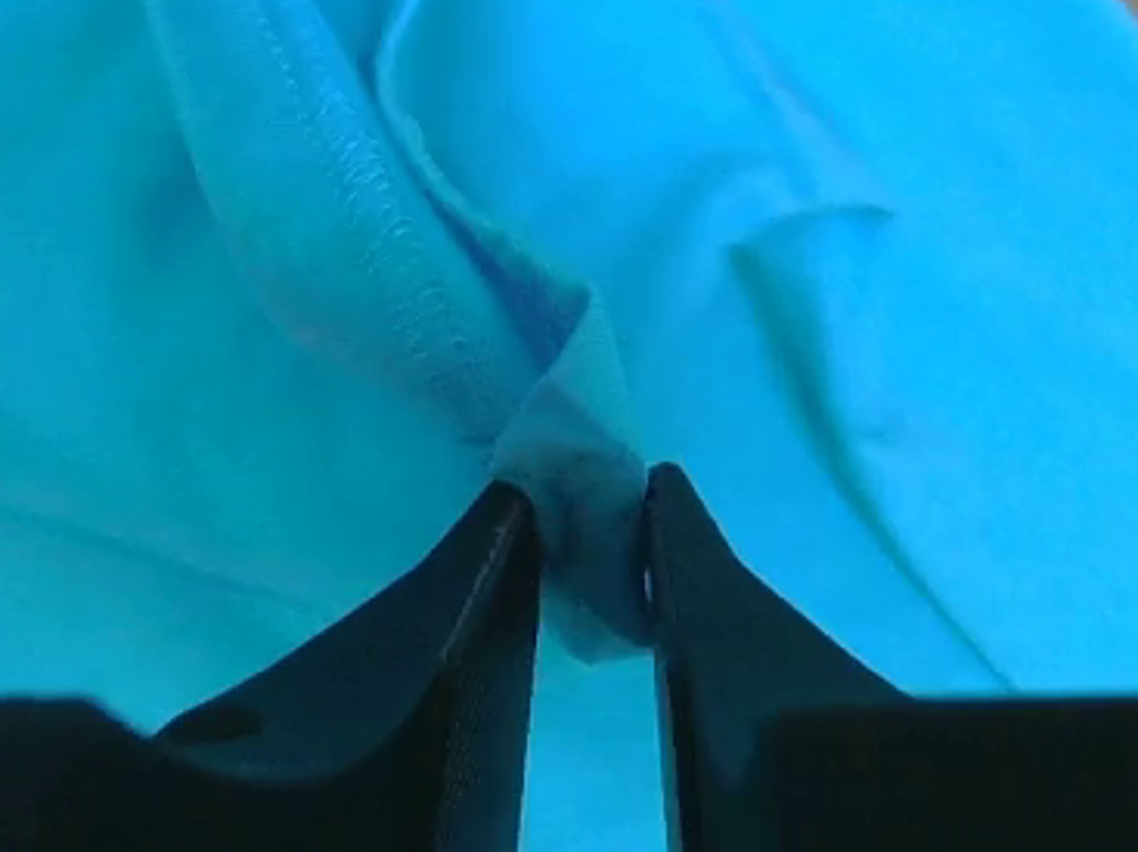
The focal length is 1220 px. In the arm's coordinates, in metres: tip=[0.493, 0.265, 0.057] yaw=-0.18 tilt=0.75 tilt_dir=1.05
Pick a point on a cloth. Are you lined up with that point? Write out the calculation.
Cloth: pixel (280, 63)
Spot straight below the gripper: (588, 492)
Offset right in the picture ~ -0.033 m
Offset up in the picture ~ 0.052 m
Picture right, in the arm's axes = (cos(yaw), sin(yaw)) = (cos(-0.18), sin(-0.18)) = (0.984, -0.179)
Picture up, in the arm's axes = (-sin(yaw), cos(yaw)) = (0.179, 0.984)
Move = offset right * picture right + offset up * picture up = -0.033 * (0.984, -0.179) + 0.052 * (0.179, 0.984) = (-0.023, 0.057) m
Target = tip + move = (0.493, 0.265) + (-0.023, 0.057) = (0.470, 0.322) m
Length of the move = sqrt((-0.023)**2 + 0.057**2) = 0.061 m
Lined up (within 0.02 m)? 0.061 >= 0.02, so no
